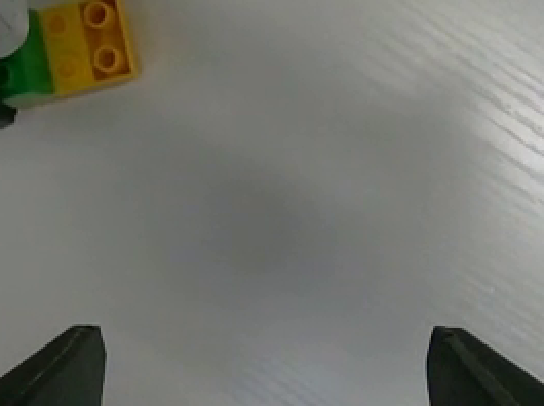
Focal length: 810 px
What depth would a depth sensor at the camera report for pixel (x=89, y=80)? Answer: 295mm.
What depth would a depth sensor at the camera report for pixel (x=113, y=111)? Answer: 316mm.
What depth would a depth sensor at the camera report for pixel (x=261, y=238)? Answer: 310mm.
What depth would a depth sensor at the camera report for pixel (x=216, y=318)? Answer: 317mm.
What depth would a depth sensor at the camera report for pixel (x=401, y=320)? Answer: 303mm.
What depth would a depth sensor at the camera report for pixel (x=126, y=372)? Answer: 327mm.
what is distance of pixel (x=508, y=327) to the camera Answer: 296mm.
